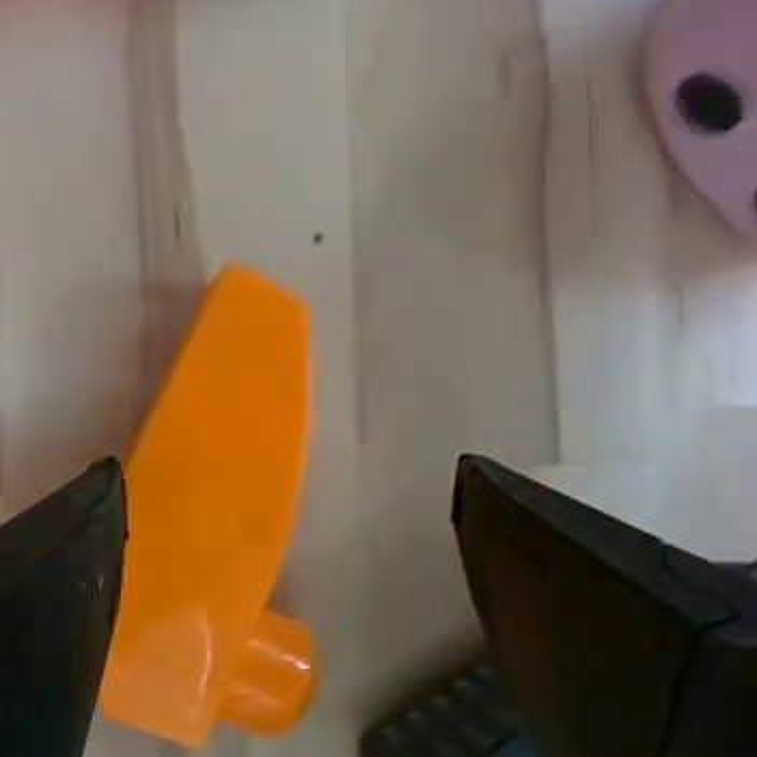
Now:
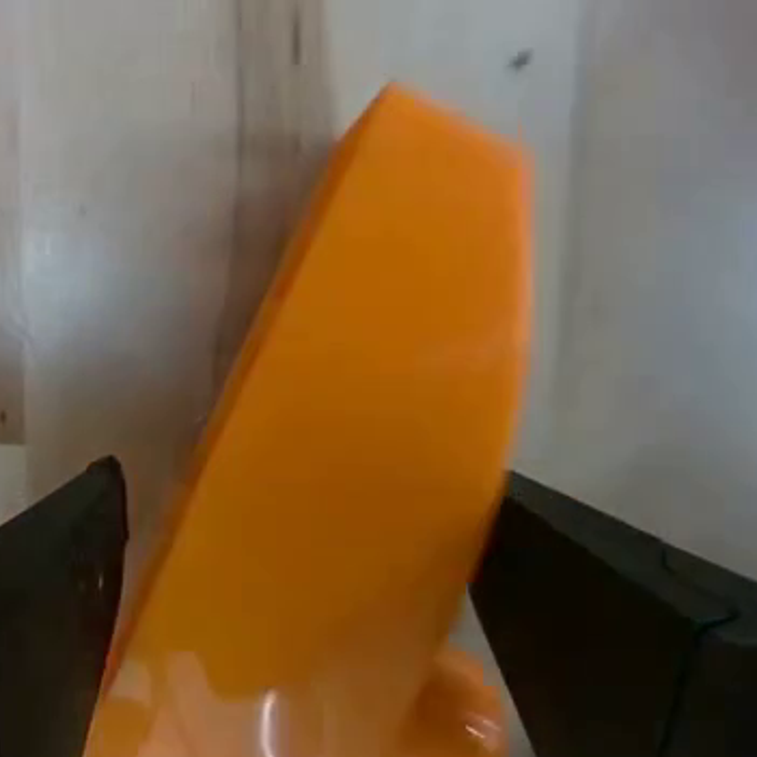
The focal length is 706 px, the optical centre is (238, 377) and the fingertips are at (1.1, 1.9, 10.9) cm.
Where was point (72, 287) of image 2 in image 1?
[33, 386]
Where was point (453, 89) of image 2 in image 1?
[277, 255]
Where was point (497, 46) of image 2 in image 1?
[302, 229]
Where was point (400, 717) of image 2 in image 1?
[241, 654]
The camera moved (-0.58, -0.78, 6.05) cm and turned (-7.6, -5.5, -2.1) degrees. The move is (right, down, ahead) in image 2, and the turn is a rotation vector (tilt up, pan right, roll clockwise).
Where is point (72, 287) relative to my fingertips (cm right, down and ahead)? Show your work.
Match in image 1: (33, 386)
Lens distortion: small
Corrected for the turn = (33, 386) rotated by (7.6, 5.5, 2.1) degrees = (105, 287)
Parallax in x = 105 − 72 = 33 px
Pixels from centre = 105 − 238 = -133 px
Depth = (focal length × move right − pixels from centre × move ahead) ÷ parallax = (706 × (-0.58) − (-133) × 6.05) ÷ 33 = (-409.48 − (-804.65)) ÷ 33 = 395.17 ÷ 33 = 12.0 cm
Right of the camera = (x − centre x) × depth ÷ focal length = (72 − 238) × 12.0 ÷ 706 = -2.8 cm
Down from the camera = (y − centre y) × depth ÷ focal length = (287 − 377) × 12.0 ÷ 706 = -1.5 cm
From the fingertips = (right, down, depth) − fingertips = (-2.8, -1.5, 12.0) − (1.1, 1.9, 10.9) = (-3.9, -3.4, 1.1) cm
Is that point where the fingertips would close? no
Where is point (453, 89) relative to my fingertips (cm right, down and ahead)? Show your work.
Match in image 1: (277, 255)
Lens distortion: small
Corrected for the turn = (277, 255) rotated by (7.6, 5.5, 2.1) degrees = (354, 157)
Parallax in x = 354 − 453 = -99 px
Pixels from centre = 354 − 238 = 116 px
Depth = (focal length × move right − pixels from centre × move ahead) ÷ parallax = (706 × (-0.58) − 116 × 6.05) ÷ (-99) = (-409.48 − 701.8) ÷ (-99) = -1111.28 ÷ (-99) = 11.2 cm
Right of the camera = (x − centre x) × depth ÷ focal length = (453 − 238) × 11.2 ÷ 706 = 3.4 cm
Down from the camera = (y − centre y) × depth ÷ focal length = (89 − 377) × 11.2 ÷ 706 = -4.6 cm
From the fingertips = (right, down, depth) − fingertips = (3.4, -4.6, 11.2) − (1.1, 1.9, 10.9) = (2.3, -6.5, 0.3) cm
Is that point where the fingertips would close? no
